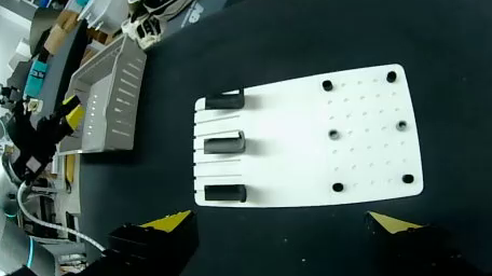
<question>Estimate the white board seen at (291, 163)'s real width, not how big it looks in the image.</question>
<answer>0.158 m</answer>
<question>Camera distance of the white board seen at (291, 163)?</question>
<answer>0.270 m</answer>
